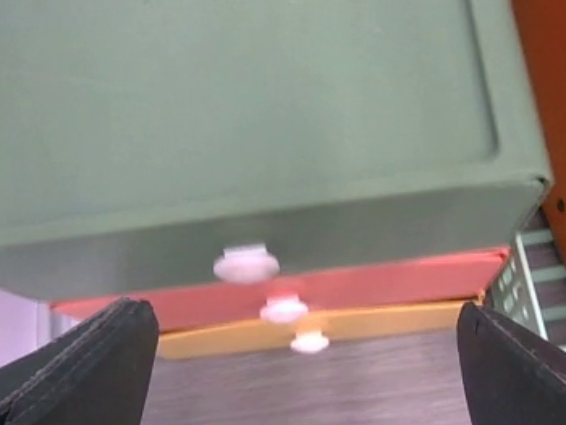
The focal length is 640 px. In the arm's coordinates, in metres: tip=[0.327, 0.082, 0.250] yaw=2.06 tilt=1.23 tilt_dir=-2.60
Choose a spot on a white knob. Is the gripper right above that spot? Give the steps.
White knob: pixel (249, 264)
Going straight down, the gripper lands at: (367, 409)
Gap right in the image ≈ -0.025 m
Gap up in the image ≈ 0.029 m
Image right, in the arm's axes = (cos(yaw), sin(yaw)) = (cos(2.06), sin(2.06)) = (-0.470, 0.883)
Image up, in the arm's axes = (-sin(yaw), cos(yaw)) = (-0.883, -0.470)
Move = gap right · image right + gap up · image up = -0.025 · (-0.470, 0.883) + 0.029 · (-0.883, -0.470) = (-0.014, -0.036) m
New position = tip + move = (0.327, 0.082) + (-0.014, -0.036) = (0.313, 0.046) m
Distance to move = √((-0.014)² + (-0.036)²) = 0.039 m
Lined up (within 0.02 m)? 0.039 ≥ 0.02, so no
